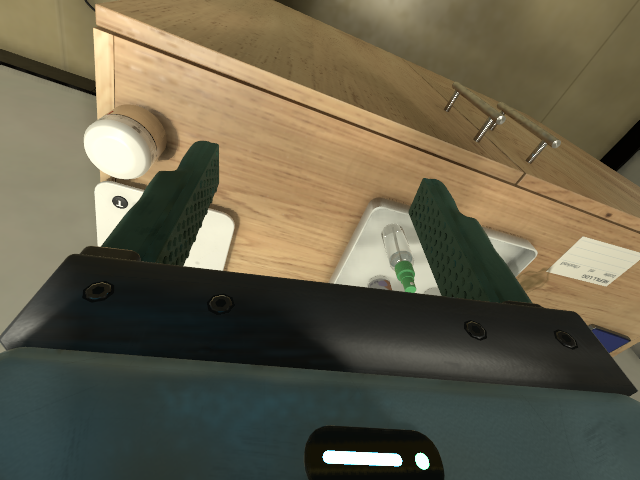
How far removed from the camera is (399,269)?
1.289 feet

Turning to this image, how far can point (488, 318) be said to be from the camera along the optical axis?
69 millimetres

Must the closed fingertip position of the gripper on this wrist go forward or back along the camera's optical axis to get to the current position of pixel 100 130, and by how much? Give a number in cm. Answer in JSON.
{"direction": "forward", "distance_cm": 15.7}

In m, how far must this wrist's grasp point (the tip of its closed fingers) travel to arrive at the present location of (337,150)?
0.25

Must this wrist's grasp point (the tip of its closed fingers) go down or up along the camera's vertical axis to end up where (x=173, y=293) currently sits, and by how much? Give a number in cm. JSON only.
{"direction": "down", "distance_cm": 3.7}

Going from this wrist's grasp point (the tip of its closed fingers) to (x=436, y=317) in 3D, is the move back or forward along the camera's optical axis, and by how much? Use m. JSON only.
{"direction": "back", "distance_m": 0.083}

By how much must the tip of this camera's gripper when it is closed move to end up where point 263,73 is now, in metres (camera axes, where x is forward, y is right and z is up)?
(0.185, -0.059, 0.143)

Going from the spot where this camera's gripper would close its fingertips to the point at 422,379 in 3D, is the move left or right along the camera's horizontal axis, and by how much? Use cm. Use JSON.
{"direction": "right", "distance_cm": 1.7}

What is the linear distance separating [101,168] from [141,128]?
58 mm

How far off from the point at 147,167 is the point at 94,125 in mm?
56

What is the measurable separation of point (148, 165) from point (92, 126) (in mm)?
56

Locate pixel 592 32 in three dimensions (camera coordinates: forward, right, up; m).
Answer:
(1.029, 0.858, 0.653)

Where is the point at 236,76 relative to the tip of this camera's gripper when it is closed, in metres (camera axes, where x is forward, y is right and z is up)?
(0.186, -0.087, 0.141)

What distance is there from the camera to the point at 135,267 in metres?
0.06

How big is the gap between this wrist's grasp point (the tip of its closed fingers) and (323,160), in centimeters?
25.5

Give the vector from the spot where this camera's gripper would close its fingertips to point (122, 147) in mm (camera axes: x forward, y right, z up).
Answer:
(165, -191, 62)

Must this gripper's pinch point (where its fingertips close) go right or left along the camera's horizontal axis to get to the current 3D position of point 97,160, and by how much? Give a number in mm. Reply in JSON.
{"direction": "left", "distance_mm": 220}

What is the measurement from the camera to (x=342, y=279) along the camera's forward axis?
1.718 feet

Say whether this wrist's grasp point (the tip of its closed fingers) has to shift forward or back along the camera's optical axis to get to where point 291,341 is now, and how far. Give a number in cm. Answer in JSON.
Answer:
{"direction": "back", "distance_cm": 9.4}

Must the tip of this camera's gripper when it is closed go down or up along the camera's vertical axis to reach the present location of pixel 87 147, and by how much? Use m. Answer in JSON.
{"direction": "up", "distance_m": 0.062}
